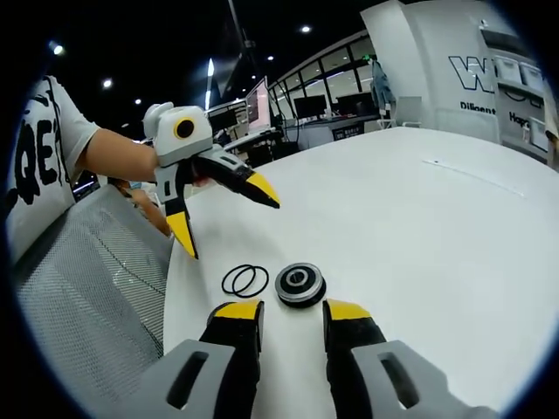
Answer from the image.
**Question:** Please report the distance between the lens and the point at (354, 63). Roughly is fine. Tell me briefly.
**Answer:** Looks like 86 inches.

**Question:** how far is the point at (360, 101) from the point at (341, 299) in real life
Roughly is fine. Tell me briefly.
**Answer:** Around 96 inches.

**Question:** What's the length of the vector from the point at (415, 238) to the point at (181, 103)? Roughly is fine. Tell me briefly.
**Answer:** About 164 inches apart.

**Question:** What's the z-distance of the point at (415, 238) from the camera? Roughly is fine. Tell me briefly.
**Answer:** Maybe 7 inches.

